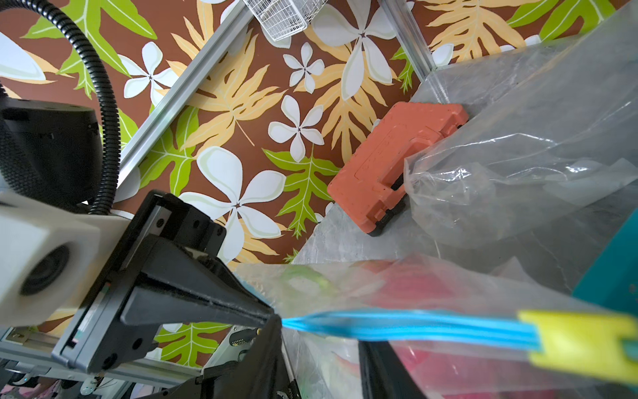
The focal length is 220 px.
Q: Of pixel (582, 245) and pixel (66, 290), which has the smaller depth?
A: pixel (66, 290)
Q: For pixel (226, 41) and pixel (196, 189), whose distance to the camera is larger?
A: pixel (196, 189)
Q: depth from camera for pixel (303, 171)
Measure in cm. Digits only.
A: 59.6
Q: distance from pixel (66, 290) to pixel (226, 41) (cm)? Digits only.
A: 45.3
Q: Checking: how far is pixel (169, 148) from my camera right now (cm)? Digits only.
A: 45.4
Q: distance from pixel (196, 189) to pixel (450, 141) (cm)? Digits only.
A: 48.7
